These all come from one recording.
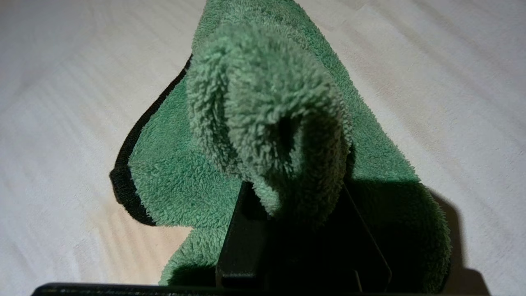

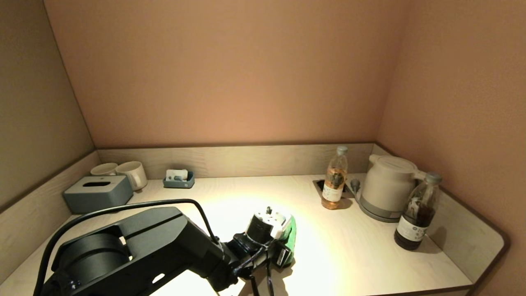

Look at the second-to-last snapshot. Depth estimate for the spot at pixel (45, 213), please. about 193 mm
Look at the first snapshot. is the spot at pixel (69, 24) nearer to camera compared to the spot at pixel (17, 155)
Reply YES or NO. NO
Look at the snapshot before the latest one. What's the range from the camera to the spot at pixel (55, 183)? about 201 mm
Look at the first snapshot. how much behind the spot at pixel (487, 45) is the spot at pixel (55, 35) about 85 mm
